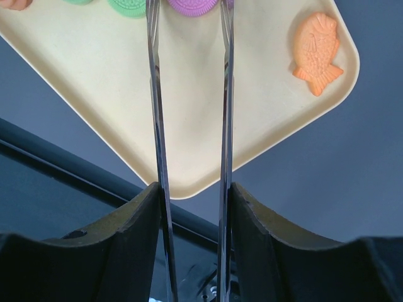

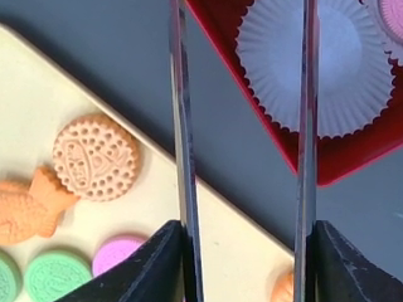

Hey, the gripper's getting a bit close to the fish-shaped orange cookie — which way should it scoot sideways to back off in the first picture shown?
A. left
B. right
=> A
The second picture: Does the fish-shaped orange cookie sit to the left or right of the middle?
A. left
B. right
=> A
